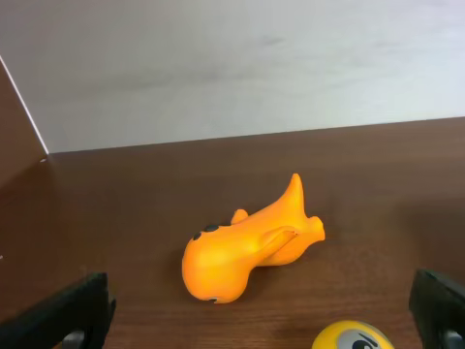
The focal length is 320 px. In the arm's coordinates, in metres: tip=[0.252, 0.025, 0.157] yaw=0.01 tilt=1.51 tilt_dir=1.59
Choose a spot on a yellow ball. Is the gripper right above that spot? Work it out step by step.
Yellow ball: pixel (346, 334)
Going straight down, the gripper lands: below the picture
Offset right in the picture ≈ 0.039 m
Offset up in the picture ≈ 0.054 m
Picture right, in the arm's axes = (cos(yaw), sin(yaw)) = (cos(0.01), sin(0.01)) = (1.000, 0.010)
Picture up, in the arm's axes = (-sin(yaw), cos(yaw)) = (-0.010, 1.000)
Move = offset right × picture right + offset up × picture up = 0.039 × (1.000, 0.010) + 0.054 × (-0.010, 1.000) = (0.038, 0.054) m
Target = tip + move = (0.252, 0.025) + (0.038, 0.054) = (0.290, 0.079) m
Length of the move = √(0.038² + 0.054²) = 0.066 m
Lined up (within 0.02 m)? 0.066 ≥ 0.02, so no
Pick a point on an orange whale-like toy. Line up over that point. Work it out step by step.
Orange whale-like toy: pixel (266, 237)
Going straight down, the gripper lands: below the picture
Offset right in the picture ≈ -0.010 m
Offset up in the picture ≈ 0.151 m
Picture right, in the arm's axes = (cos(yaw), sin(yaw)) = (cos(0.01), sin(0.01)) = (1.000, 0.010)
Picture up, in the arm's axes = (-sin(yaw), cos(yaw)) = (-0.010, 1.000)
Move = offset right × picture right + offset up × picture up = -0.010 × (1.000, 0.010) + 0.151 × (-0.010, 1.000) = (-0.012, 0.151) m
Target = tip + move = (0.252, 0.025) + (-0.012, 0.151) = (0.240, 0.176) m
Length of the move = √((-0.012)² + 0.151²) = 0.151 m
Lined up before moving (within 0.02 m)? 0.151 ≥ 0.02, so no
